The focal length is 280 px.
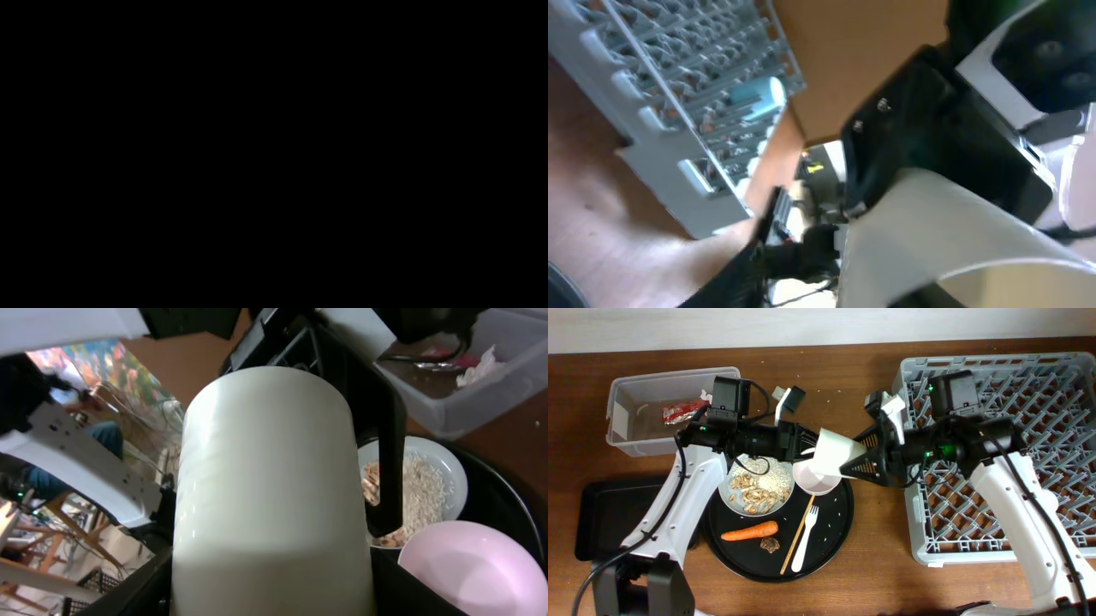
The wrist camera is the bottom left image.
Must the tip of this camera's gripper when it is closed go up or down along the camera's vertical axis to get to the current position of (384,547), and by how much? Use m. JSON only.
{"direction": "down", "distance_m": 0.080}

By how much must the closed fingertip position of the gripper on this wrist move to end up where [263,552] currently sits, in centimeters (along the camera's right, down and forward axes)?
(-0.2, -1.2, -2.5)

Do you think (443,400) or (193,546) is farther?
(443,400)

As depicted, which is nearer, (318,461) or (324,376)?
(318,461)

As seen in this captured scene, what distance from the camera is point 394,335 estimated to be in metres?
0.141

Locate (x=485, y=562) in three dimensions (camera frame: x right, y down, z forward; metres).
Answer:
(0.235, 0.111, 0.302)

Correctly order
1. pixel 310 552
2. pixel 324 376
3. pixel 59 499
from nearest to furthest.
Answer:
pixel 310 552
pixel 324 376
pixel 59 499

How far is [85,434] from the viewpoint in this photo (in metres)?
0.350

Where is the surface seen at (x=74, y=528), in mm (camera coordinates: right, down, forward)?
(-1165, 397, 1631)

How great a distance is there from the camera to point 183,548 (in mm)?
78

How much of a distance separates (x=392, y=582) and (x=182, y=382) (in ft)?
2.808

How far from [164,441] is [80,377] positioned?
840 millimetres

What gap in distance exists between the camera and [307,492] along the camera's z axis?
0.077 m

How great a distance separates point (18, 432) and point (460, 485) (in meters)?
0.520

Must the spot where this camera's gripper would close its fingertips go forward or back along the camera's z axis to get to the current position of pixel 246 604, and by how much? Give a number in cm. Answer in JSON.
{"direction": "back", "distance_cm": 2.8}

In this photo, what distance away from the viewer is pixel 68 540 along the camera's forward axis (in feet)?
6.757

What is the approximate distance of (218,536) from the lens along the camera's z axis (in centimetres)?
7.3

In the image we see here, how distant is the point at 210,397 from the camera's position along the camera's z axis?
0.093m

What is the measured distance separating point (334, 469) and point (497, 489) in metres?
0.367

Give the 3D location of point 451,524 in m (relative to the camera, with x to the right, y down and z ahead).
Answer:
(0.199, 0.070, 0.304)

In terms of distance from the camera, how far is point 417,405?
1.337ft

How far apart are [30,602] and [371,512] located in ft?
7.840

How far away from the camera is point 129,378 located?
2.280 m

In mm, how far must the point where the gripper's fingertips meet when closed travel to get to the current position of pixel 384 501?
74

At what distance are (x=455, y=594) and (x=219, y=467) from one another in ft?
1.128

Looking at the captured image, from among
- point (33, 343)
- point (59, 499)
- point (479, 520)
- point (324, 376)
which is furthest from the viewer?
point (59, 499)

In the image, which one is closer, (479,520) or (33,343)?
(33,343)
